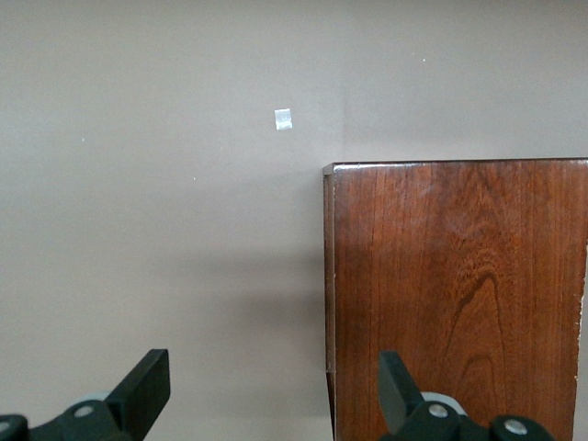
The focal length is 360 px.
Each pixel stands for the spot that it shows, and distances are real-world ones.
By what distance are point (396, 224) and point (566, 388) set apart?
0.842ft

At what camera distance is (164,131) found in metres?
0.551

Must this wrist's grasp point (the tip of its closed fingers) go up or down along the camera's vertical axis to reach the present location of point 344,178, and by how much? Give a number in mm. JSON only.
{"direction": "up", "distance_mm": 107}

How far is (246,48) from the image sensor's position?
534mm

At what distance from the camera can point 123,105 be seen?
54.7 centimetres

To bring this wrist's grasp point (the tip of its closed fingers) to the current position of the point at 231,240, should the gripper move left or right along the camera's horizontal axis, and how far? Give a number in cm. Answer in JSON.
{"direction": "left", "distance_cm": 9.5}

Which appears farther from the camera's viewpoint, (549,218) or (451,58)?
(451,58)

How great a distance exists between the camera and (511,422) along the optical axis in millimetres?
97

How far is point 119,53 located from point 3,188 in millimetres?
287

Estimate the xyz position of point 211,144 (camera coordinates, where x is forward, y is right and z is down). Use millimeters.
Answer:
(553, -132, -124)

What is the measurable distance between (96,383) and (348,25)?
2.341 ft

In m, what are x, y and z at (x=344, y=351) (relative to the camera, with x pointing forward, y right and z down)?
(0.373, 0.050, 0.133)

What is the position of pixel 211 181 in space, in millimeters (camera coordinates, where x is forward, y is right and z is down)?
(560, -134, -68)

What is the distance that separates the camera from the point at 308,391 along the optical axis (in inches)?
23.73

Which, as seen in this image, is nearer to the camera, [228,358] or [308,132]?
[308,132]

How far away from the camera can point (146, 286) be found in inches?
22.97

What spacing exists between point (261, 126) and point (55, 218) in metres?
0.365

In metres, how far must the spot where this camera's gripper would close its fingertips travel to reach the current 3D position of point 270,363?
0.466

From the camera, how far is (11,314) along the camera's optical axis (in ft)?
1.946

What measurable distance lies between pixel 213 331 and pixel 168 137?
322 millimetres

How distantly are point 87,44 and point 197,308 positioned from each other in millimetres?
443

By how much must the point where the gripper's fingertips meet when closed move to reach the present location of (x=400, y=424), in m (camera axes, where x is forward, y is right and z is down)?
(-0.048, 0.044, 0.004)

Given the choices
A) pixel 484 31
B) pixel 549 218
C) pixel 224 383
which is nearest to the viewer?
pixel 549 218

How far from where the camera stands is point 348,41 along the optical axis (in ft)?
1.741

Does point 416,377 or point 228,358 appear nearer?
point 416,377

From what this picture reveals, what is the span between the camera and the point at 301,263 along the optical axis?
1.885 feet

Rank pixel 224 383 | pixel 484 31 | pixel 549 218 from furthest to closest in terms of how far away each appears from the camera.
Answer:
pixel 224 383, pixel 484 31, pixel 549 218
